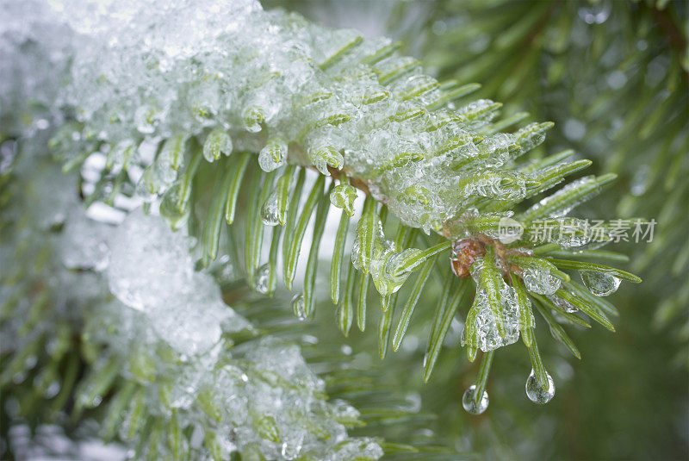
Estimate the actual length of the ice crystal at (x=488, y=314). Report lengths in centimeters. 1.2 centimeters
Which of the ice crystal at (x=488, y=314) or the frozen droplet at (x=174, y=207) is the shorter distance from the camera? The ice crystal
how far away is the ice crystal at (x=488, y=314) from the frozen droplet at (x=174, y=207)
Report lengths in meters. 0.053 meters
